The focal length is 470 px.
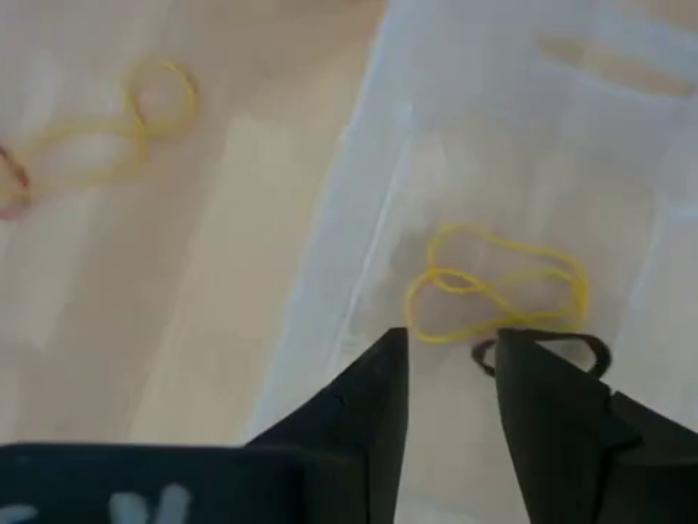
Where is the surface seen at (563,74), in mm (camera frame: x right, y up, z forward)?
(97, 84, 204)

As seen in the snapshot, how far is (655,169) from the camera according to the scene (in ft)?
0.648

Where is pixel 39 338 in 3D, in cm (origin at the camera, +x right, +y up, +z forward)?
(-14.3, -3.6, 23.2)

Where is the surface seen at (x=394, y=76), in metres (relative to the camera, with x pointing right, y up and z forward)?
(0.021, 0.084, 0.213)

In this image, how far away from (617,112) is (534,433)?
0.180 m

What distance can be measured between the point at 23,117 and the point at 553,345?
26.3 centimetres

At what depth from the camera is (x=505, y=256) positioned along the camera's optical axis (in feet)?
0.661

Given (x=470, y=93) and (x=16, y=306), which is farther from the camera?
(x=16, y=306)

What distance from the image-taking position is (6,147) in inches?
9.22

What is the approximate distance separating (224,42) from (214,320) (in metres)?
0.128

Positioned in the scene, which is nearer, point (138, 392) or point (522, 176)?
point (522, 176)

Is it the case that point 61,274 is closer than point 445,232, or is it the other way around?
point 445,232

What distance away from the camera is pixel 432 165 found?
20.8 cm

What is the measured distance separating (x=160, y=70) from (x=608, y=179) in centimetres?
20.9

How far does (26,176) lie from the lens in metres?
0.233

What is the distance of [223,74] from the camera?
0.730 feet

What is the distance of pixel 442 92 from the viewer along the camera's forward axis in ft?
0.689

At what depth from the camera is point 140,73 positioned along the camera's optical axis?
227mm

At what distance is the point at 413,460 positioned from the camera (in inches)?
8.18

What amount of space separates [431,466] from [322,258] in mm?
106

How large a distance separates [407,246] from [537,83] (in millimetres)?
94
